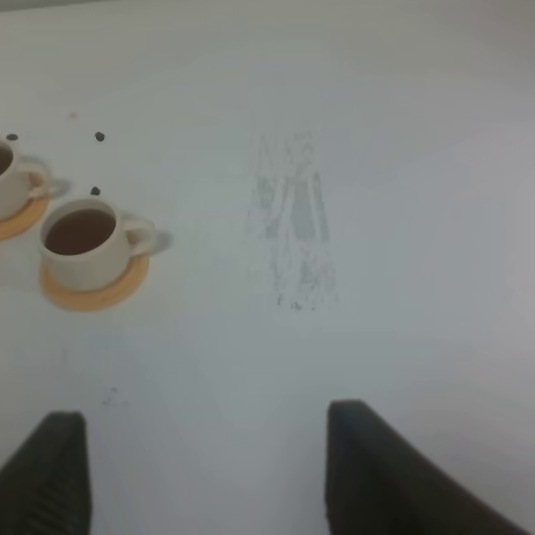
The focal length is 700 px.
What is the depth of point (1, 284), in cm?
47.1
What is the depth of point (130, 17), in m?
0.671
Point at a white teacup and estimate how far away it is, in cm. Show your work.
Position in the image: (93, 254)
Endpoints: (51, 274), (120, 213)
Apparent size = sqrt((120 - 51)^2 + (274 - 213)^2) = 92 px
True size: about 5.7 cm
Depth = focal length * true size / apparent size = 700 * 5.7 / 92 = 43.4 cm
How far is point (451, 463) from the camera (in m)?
0.353
